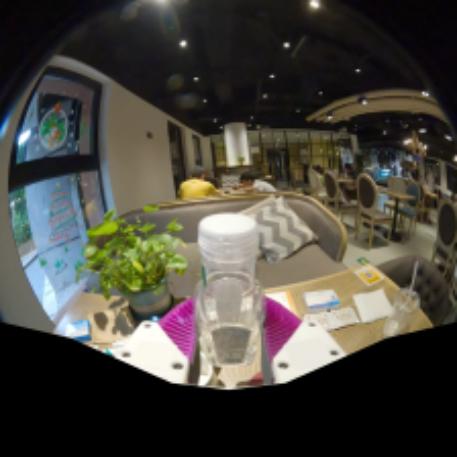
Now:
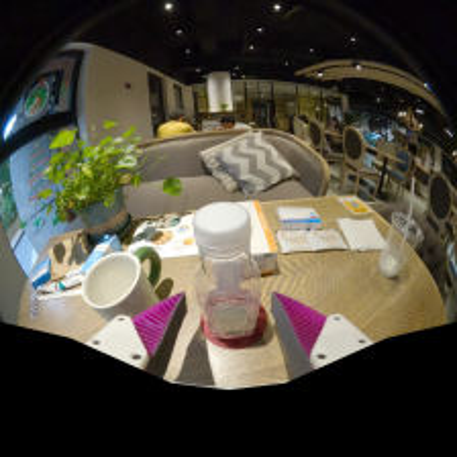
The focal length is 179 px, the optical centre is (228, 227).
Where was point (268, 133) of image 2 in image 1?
[288, 197]
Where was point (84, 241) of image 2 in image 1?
[129, 316]
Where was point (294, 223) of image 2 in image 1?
[318, 308]
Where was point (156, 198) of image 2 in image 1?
hidden
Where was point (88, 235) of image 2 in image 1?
[132, 311]
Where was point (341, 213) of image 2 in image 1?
[357, 287]
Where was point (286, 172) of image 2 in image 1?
[307, 237]
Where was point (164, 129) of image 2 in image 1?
[186, 187]
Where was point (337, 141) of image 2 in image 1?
[351, 188]
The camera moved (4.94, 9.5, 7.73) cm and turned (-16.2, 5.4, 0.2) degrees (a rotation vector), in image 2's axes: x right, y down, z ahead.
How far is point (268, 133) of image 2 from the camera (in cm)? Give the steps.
Same point in image 1: (288, 197)
Lens distortion: too large to triangulate
Depth by eye ≈ 120.4 cm
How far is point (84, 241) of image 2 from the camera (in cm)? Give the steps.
Same point in image 1: (129, 316)
Lens distortion: too large to triangulate
Depth by eye ≈ 32.8 cm
